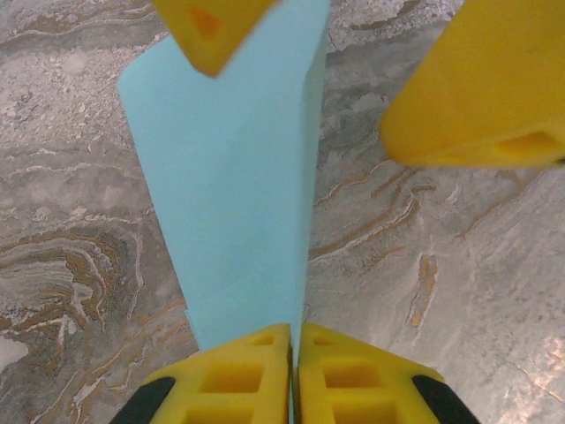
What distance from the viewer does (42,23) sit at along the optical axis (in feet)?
0.555

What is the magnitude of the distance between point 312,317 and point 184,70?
115 millimetres

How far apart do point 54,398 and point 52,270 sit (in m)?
0.043

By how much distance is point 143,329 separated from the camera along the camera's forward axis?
117mm

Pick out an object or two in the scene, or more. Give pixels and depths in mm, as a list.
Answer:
- folded teal paper [229,177]: 131 mm
- marble table [441,265]: 115 mm

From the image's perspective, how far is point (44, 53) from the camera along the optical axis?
6.40 inches

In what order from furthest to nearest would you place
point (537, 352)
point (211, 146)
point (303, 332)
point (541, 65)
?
1. point (211, 146)
2. point (537, 352)
3. point (303, 332)
4. point (541, 65)

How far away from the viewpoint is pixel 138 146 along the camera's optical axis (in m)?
0.141

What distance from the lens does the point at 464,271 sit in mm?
114

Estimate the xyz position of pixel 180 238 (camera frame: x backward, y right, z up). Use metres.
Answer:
(-0.126, -0.039, -0.010)

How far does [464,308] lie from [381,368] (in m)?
0.059

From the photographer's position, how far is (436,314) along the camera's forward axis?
4.34 inches

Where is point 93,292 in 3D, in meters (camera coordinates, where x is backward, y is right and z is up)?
(-0.123, -0.069, -0.029)

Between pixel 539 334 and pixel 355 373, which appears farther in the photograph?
pixel 539 334

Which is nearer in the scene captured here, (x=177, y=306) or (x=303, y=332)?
(x=303, y=332)

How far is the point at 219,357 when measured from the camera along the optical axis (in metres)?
0.071

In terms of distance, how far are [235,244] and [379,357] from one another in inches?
2.62

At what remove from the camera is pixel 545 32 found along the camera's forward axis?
0.201 ft
